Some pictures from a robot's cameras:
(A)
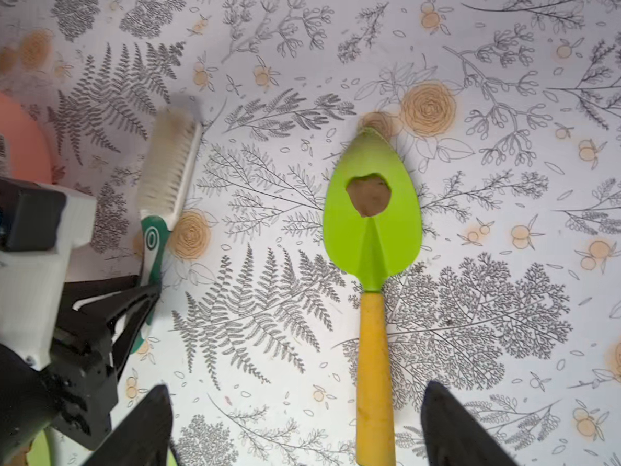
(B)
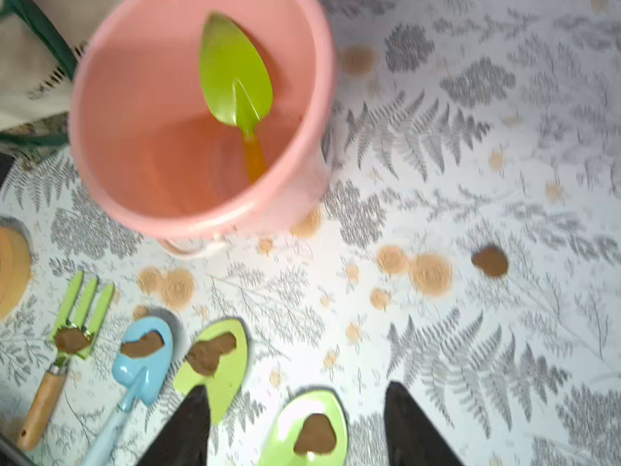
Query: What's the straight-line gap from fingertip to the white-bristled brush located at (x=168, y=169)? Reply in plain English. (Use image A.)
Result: Distance from the fingertips to the white-bristled brush located at (x=168, y=169): 24.1 centimetres.
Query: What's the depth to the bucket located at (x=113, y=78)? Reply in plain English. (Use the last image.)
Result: Measured from the camera, the bucket located at (x=113, y=78) is 31.3 centimetres away.
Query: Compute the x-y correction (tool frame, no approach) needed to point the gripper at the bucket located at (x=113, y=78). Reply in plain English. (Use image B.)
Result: The gripper is lined up with the bucket located at (x=113, y=78) once it moves 16.3 centimetres left and 4.1 centimetres up.
